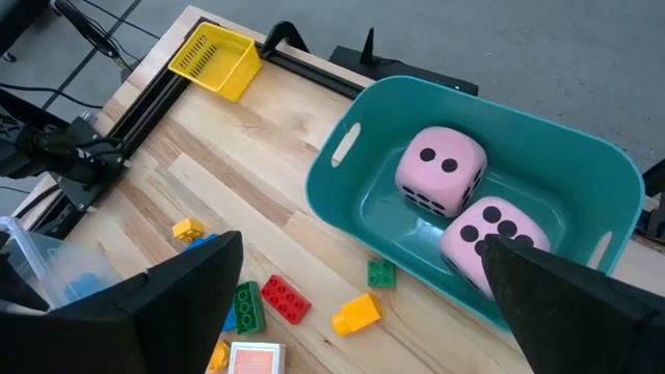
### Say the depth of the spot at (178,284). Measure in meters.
0.070 m

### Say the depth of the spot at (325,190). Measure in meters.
0.398 m

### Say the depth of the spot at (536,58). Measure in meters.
1.404 m

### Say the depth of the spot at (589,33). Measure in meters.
1.370 m

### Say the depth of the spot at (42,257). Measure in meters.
0.459 m

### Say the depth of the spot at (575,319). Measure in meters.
0.071 m

